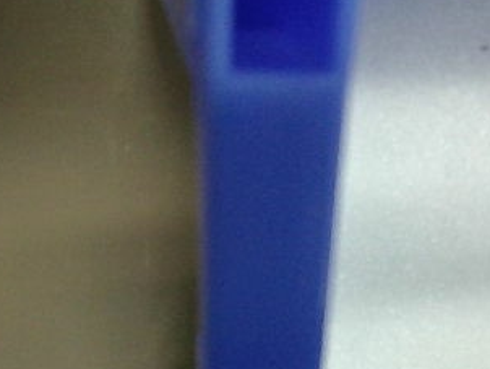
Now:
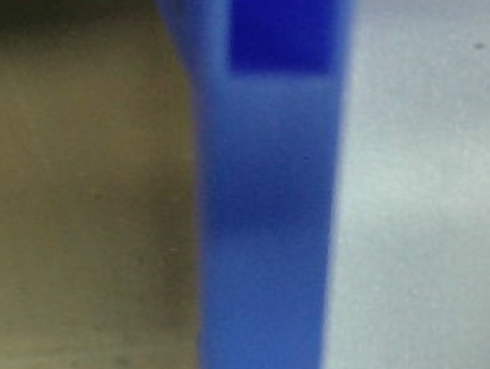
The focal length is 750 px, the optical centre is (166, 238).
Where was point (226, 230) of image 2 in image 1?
moved
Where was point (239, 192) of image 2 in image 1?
moved
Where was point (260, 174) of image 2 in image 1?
moved
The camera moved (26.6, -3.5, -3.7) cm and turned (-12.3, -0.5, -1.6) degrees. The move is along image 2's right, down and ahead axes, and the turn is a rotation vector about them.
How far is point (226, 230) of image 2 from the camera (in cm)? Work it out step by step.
In image 1: it moved, so can't triangulate
Estimated depth ≈ 7.4 cm
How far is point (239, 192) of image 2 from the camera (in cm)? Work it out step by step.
In image 1: it moved, so can't triangulate
Estimated depth ≈ 7.2 cm
